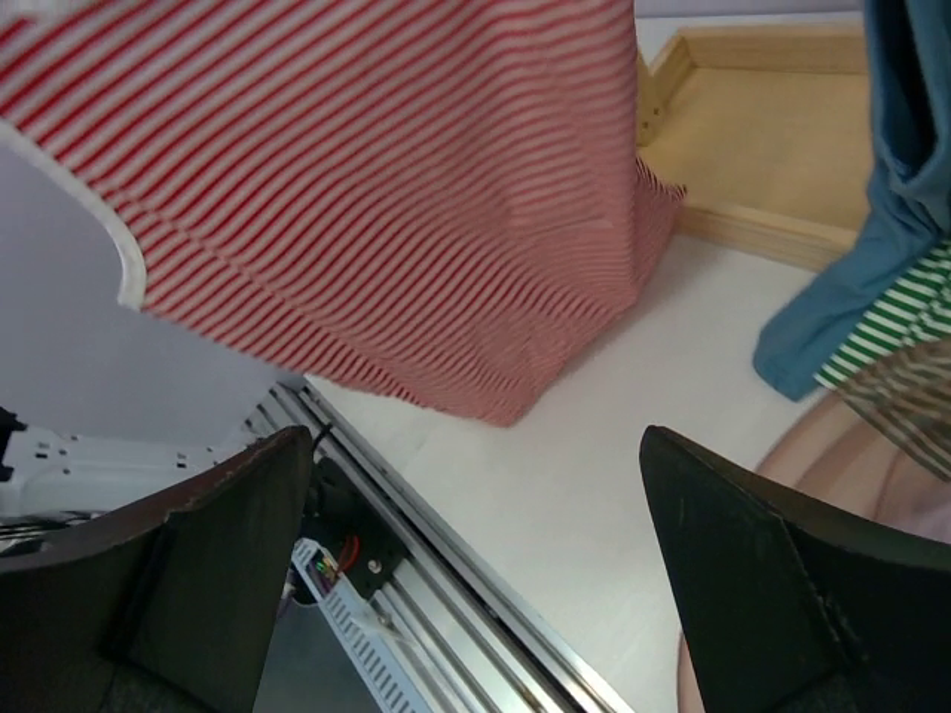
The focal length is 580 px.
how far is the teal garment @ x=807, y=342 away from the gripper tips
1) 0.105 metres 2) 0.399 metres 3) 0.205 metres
2
